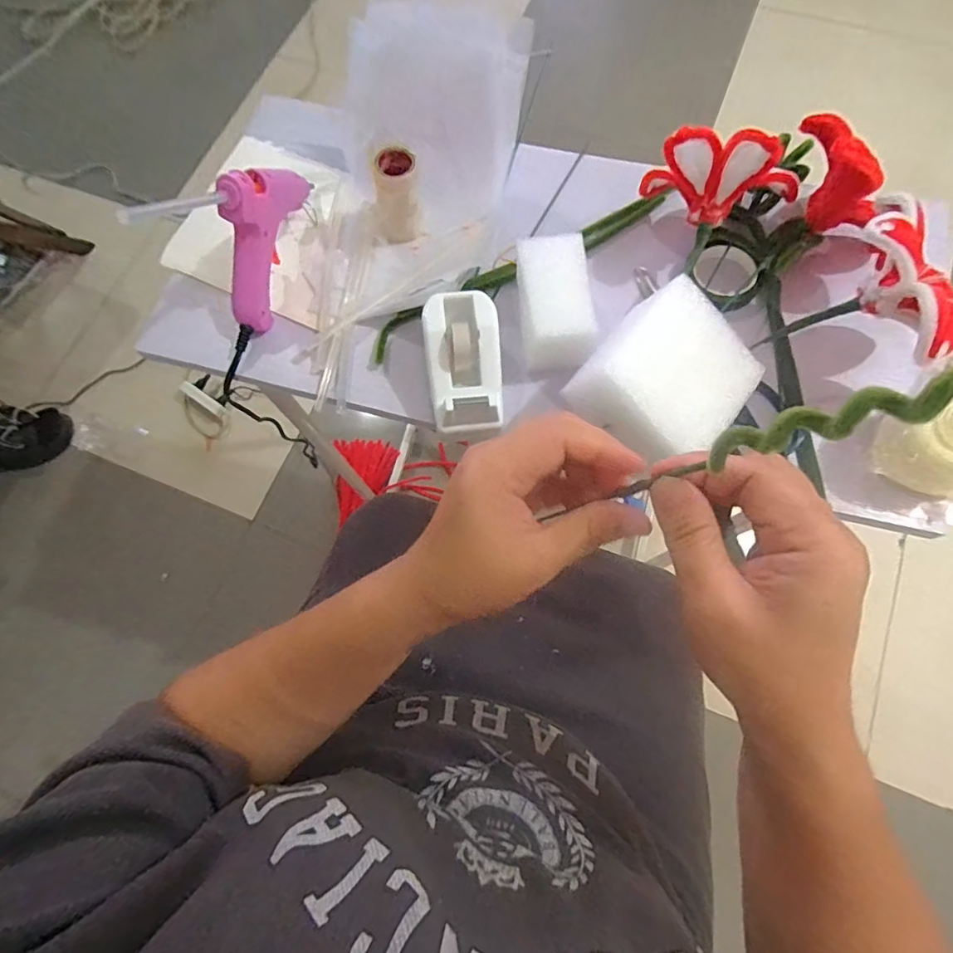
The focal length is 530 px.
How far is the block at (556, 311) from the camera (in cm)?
38.9
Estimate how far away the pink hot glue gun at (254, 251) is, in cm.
38.7
